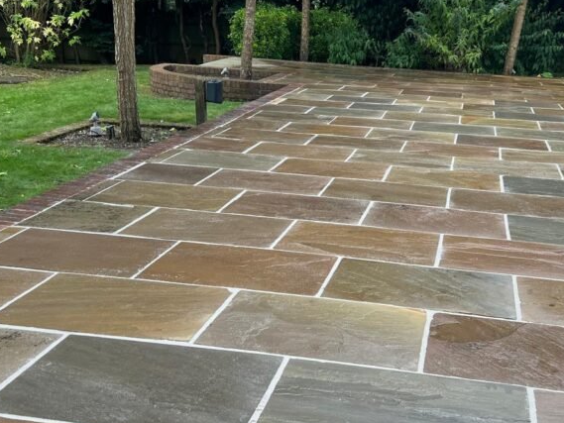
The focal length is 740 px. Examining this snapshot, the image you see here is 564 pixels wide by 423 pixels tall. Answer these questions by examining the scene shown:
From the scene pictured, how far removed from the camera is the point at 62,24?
12211 mm

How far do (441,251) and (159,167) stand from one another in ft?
6.89

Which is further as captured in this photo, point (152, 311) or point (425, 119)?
point (425, 119)

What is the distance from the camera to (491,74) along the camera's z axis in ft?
34.7

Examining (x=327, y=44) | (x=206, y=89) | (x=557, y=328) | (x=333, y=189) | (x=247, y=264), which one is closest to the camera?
(x=557, y=328)

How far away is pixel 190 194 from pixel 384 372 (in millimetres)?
2166

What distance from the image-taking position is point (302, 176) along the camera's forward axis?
15.1ft

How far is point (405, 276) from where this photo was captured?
9.79ft

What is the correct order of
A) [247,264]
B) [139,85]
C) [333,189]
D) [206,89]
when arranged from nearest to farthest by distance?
[247,264] < [333,189] < [206,89] < [139,85]

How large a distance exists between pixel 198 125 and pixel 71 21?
6010 mm

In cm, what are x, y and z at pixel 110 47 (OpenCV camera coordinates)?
(-296, -287, 1320)

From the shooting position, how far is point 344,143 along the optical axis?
221 inches

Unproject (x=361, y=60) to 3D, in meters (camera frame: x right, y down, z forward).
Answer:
(1.25, -2.37, 11.53)

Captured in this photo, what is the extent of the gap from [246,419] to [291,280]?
0.99 meters

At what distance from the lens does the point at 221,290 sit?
2817mm

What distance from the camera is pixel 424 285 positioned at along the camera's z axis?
9.49 feet

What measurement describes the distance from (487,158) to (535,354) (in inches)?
119

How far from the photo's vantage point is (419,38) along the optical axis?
10534 mm

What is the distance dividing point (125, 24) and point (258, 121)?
148cm

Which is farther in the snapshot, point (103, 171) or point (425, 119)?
point (425, 119)

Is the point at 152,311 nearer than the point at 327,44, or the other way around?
the point at 152,311

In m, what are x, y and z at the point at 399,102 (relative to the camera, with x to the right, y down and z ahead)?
(1.25, -1.16, 7.75)

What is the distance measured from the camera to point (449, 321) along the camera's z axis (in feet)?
8.42
